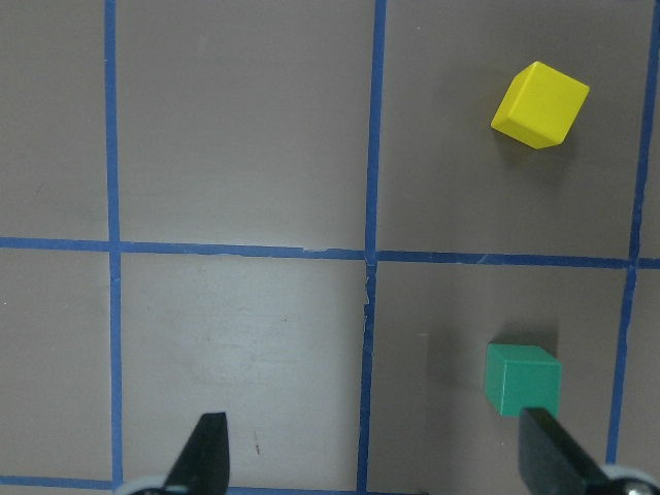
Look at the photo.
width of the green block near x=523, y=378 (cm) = 6.4
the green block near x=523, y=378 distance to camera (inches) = 15.9
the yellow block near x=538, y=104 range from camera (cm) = 38.0
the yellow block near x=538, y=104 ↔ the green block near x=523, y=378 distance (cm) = 22.5
